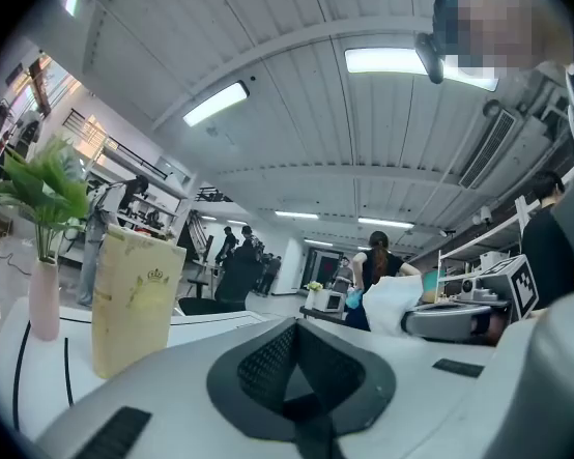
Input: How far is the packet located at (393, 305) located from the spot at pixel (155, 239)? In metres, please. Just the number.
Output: 0.338
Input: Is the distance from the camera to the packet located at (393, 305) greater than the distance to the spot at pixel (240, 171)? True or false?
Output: False
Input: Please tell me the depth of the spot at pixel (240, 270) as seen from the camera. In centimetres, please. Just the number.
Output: 166.5
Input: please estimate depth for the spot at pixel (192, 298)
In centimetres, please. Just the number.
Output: 141.1
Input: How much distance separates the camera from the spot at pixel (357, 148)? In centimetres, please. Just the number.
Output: 203.7
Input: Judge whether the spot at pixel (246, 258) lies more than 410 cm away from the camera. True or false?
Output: False
